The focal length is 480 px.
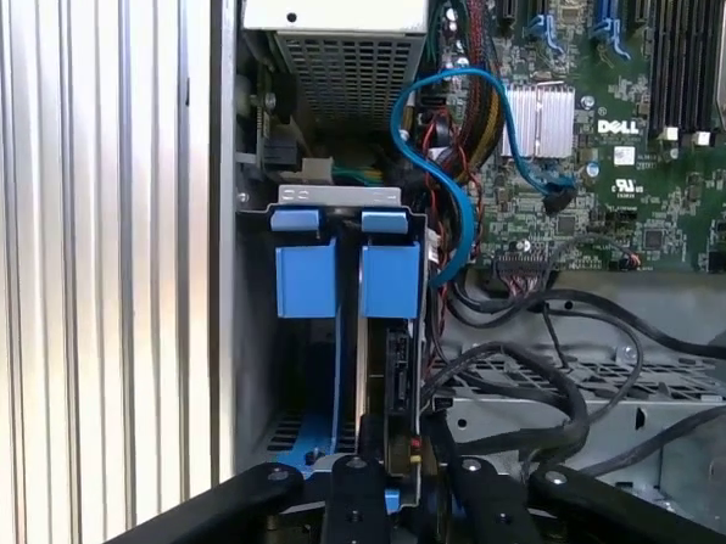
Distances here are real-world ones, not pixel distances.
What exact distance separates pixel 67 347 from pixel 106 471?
0.091m

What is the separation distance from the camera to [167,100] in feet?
1.061

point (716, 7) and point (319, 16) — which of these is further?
point (716, 7)

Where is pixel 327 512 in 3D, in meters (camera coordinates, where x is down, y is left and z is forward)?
(0.047, 0.007, 0.093)

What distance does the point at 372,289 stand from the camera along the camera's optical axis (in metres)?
0.176

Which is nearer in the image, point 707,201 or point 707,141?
point 707,141

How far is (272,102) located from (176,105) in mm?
165

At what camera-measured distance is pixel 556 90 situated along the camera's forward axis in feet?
0.997

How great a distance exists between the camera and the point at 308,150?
26.1cm

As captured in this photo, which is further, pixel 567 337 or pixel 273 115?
pixel 567 337

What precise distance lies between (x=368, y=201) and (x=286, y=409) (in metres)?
0.150

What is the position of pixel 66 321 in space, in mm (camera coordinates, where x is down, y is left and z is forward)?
(34, 203, 326)

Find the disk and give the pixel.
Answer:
(395, 354)

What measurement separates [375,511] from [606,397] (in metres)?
0.193

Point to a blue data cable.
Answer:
(452, 184)

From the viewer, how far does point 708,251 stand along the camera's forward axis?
1.041ft

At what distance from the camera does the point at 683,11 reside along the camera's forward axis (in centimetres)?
30.5

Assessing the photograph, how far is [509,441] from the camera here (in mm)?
220

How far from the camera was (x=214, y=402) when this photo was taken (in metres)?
0.168
